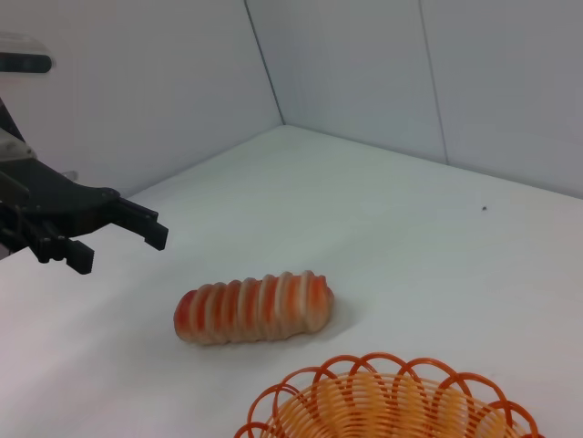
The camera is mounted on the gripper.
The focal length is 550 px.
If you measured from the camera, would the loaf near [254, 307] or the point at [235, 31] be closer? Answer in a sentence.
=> The loaf near [254, 307] is closest.
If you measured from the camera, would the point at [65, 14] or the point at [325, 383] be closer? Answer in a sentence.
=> The point at [325, 383] is closest.
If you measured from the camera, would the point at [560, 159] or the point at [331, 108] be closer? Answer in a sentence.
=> The point at [560, 159] is closest.
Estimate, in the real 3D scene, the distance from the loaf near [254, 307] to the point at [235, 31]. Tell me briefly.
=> Straight line: 58.9 centimetres.
